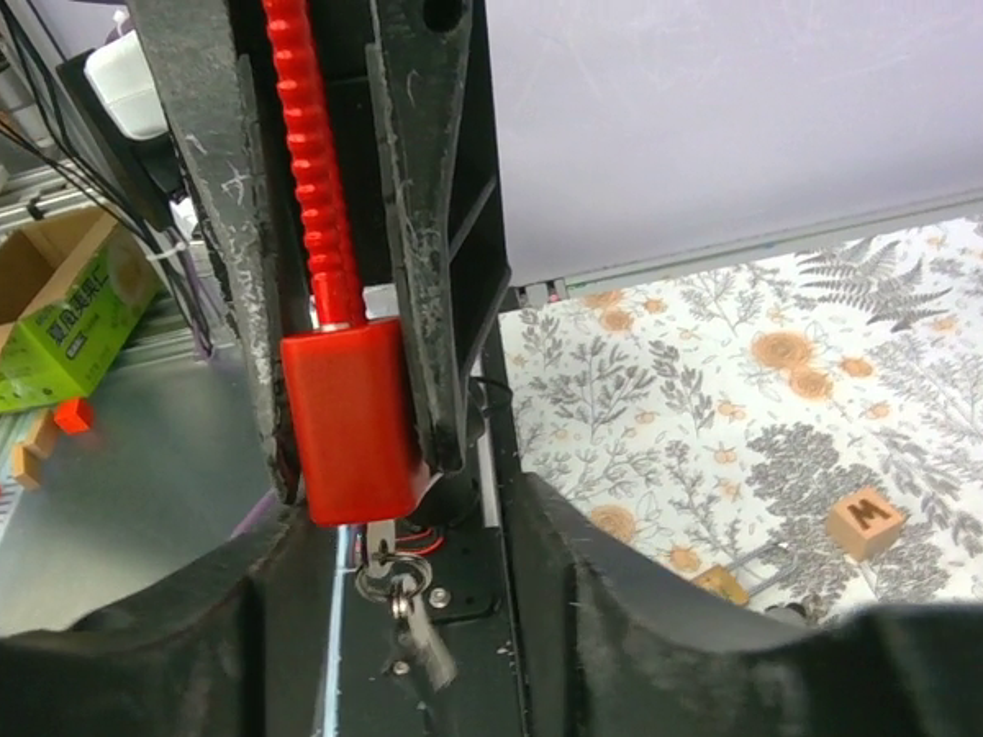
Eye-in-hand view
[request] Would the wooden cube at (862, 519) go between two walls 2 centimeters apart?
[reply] Nope.
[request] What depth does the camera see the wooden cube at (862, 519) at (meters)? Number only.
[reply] 0.438
